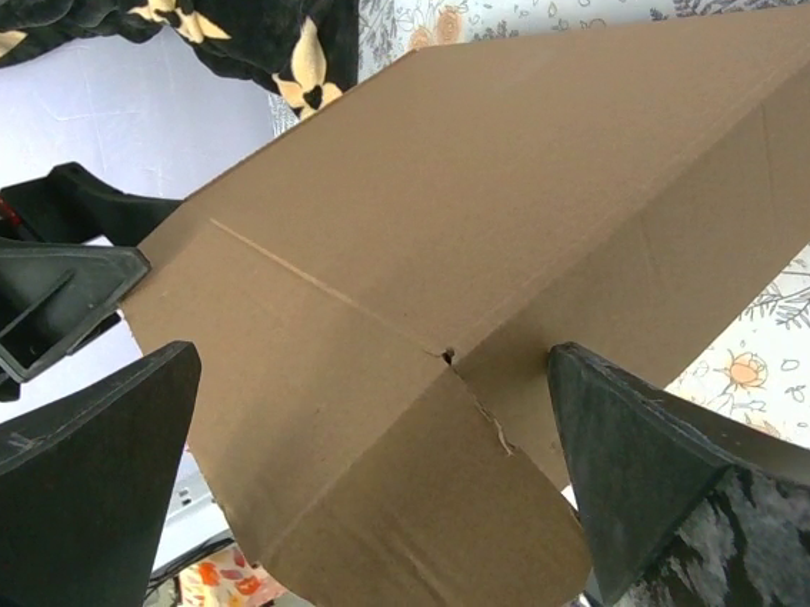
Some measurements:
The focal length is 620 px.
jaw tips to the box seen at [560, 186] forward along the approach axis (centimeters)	5
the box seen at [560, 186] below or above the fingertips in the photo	above
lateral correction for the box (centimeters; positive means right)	5
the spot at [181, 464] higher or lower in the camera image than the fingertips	lower
